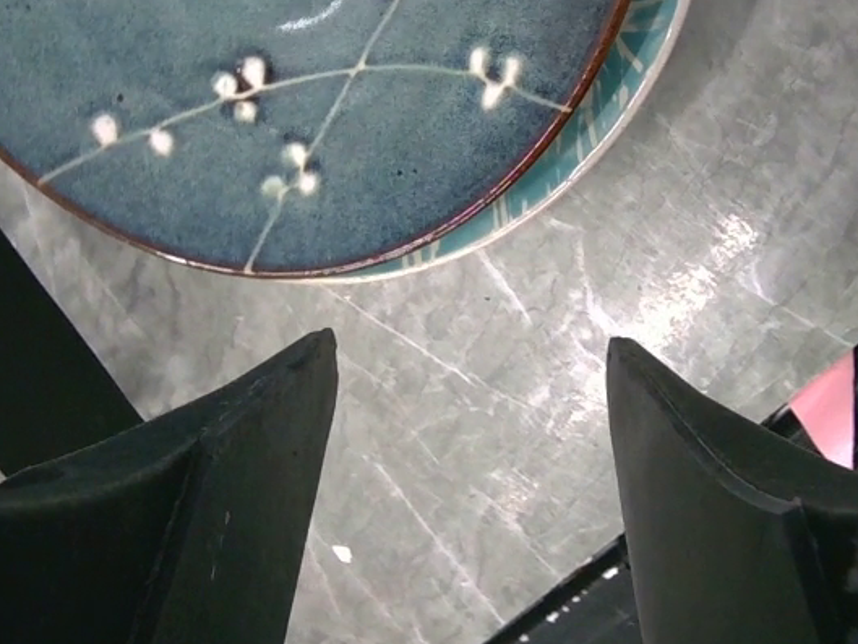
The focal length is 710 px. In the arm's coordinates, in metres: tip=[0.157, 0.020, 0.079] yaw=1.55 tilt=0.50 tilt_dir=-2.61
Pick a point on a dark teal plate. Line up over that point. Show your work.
Dark teal plate: pixel (270, 59)
Spot straight below the gripper: (545, 219)
Gap right in the picture ≈ -0.072 m
Gap up in the picture ≈ 0.049 m
Picture right, in the arm's axes = (cos(yaw), sin(yaw)) = (cos(1.55), sin(1.55)) = (0.021, 1.000)
Picture up, in the arm's axes = (-sin(yaw), cos(yaw)) = (-1.000, 0.021)
Move = gap right · picture right + gap up · picture up = -0.072 · (0.021, 1.000) + 0.049 · (-1.000, 0.021) = (-0.051, -0.071) m
Target = tip + move = (0.157, 0.020) + (-0.051, -0.071) = (0.106, -0.051) m
Distance to move = √((-0.051)² + (-0.071)²) = 0.087 m
Lined up before the move (within 0.02 m)? 0.087 ≥ 0.02, so no
